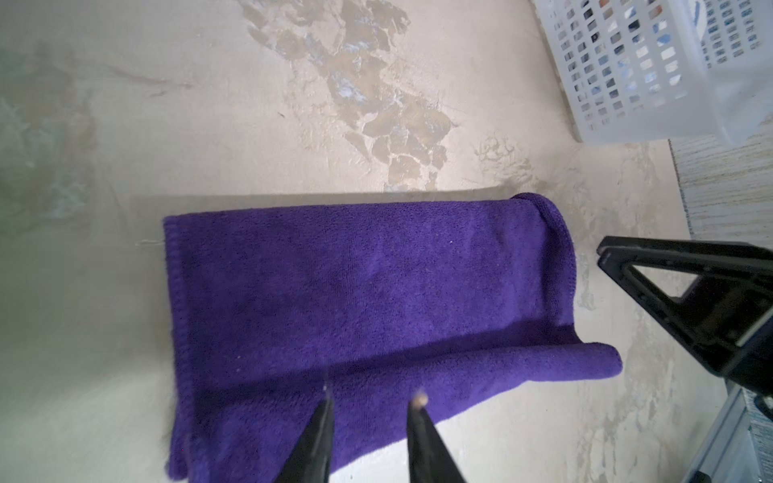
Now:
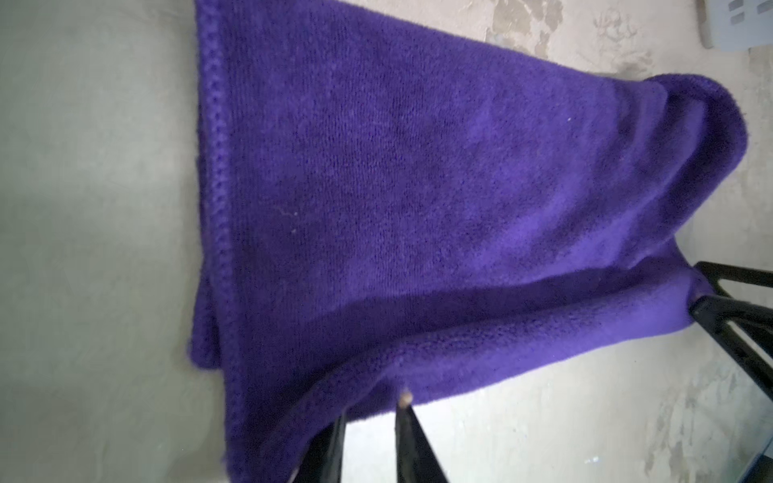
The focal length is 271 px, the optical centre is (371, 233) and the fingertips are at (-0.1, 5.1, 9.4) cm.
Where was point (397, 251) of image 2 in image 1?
[319, 364]
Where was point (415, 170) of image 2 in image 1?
[328, 304]
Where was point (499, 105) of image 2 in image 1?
[388, 246]
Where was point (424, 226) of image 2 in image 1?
[339, 343]
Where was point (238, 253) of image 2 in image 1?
[199, 397]
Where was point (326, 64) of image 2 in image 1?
[254, 256]
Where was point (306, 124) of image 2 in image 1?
[243, 295]
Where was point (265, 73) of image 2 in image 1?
[211, 275]
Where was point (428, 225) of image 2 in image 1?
[342, 342]
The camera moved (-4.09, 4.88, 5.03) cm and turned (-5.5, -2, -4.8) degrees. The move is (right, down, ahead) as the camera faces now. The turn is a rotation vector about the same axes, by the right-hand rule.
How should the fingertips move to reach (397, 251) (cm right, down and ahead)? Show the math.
In image 1: (319, 364)
Lens distortion: small, but non-square pixels can throw off triangulation
Estimated depth ≈ 10.6 cm
Right of the camera = (x - centre x) × depth / focal length = (397 - 371) × 10.6 / 271 = 1.0 cm
Down from the camera = (y - centre y) × depth / focal length = (251 - 233) × 10.6 / 271 = 0.7 cm
Offset = (right, down, depth) - fingertips = (1.0, 0.7, 10.6) - (-0.1, 5.1, 9.4) = (1.1, -4.4, 1.2) cm
Between the fingers? no
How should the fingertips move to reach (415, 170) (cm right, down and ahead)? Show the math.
In image 1: (328, 304)
Lens distortion: small, but non-square pixels can throw off triangulation
Estimated depth ≈ 10.9 cm
Right of the camera = (x - centre x) × depth / focal length = (415 - 371) × 10.9 / 271 = 1.8 cm
Down from the camera = (y - centre y) × depth / focal length = (170 - 233) × 10.9 / 271 = -2.5 cm
Offset = (right, down, depth) - fingertips = (1.8, -2.5, 10.9) - (-0.1, 5.1, 9.4) = (1.9, -7.6, 1.5) cm
Between the fingers? no
